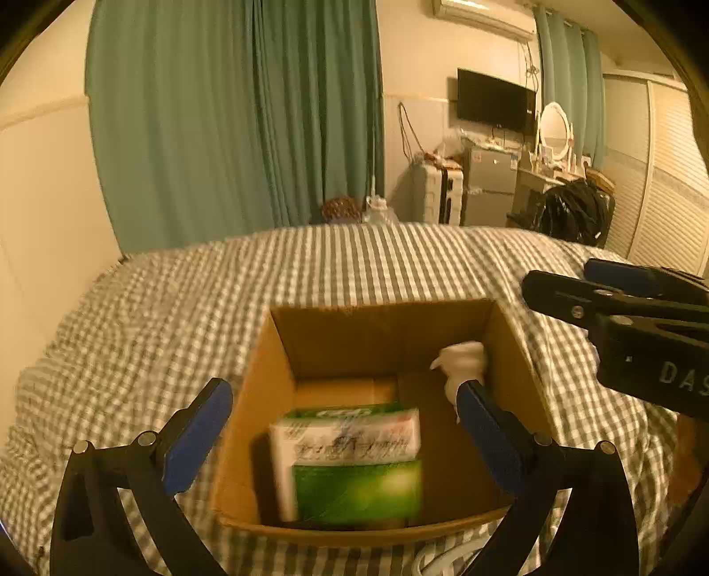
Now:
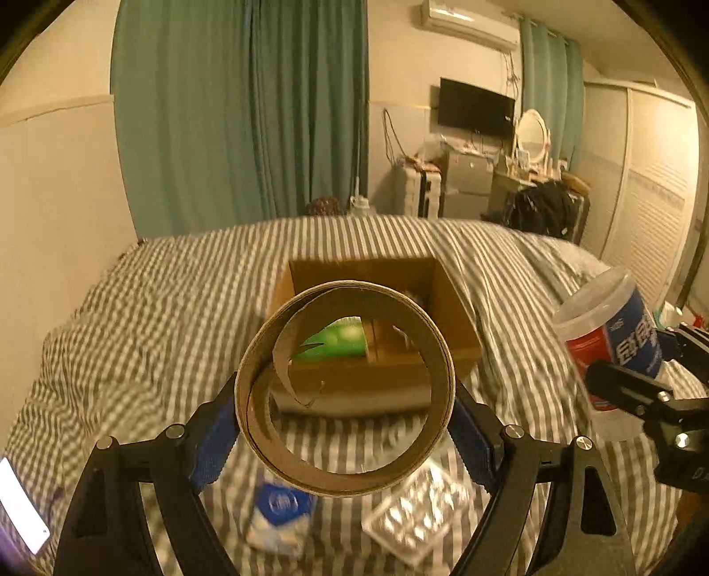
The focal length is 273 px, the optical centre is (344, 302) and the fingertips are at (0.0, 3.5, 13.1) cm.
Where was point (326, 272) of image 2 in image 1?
[326, 319]
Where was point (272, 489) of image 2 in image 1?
out of view
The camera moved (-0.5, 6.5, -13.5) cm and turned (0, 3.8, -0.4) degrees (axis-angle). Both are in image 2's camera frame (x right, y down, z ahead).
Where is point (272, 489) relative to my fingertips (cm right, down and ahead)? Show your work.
Match in image 1: out of view, so can't triangulate
Estimated depth ≈ 20.8 cm
Right of the camera ≈ -6.8 cm
Down from the camera ≈ 17.7 cm
Offset = (right, down, depth) − fingertips = (-6.8, 17.7, 20.8) − (0.0, 3.5, 13.1) = (-6.8, 14.2, 7.7) cm
Between the fingers? no
